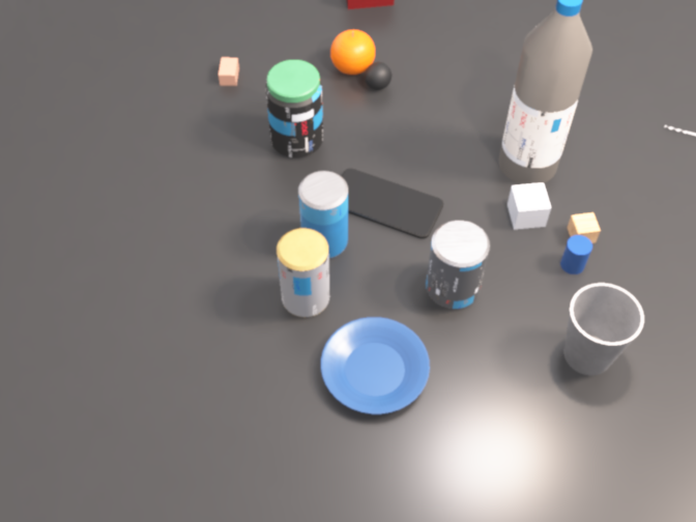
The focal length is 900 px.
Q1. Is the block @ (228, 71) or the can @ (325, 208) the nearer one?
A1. can

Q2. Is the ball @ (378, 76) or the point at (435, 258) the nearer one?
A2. point at (435, 258)

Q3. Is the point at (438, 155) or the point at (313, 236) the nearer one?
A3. point at (313, 236)

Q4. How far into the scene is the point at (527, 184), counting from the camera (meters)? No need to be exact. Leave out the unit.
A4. 1.3

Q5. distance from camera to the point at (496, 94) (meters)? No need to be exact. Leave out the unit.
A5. 1.5

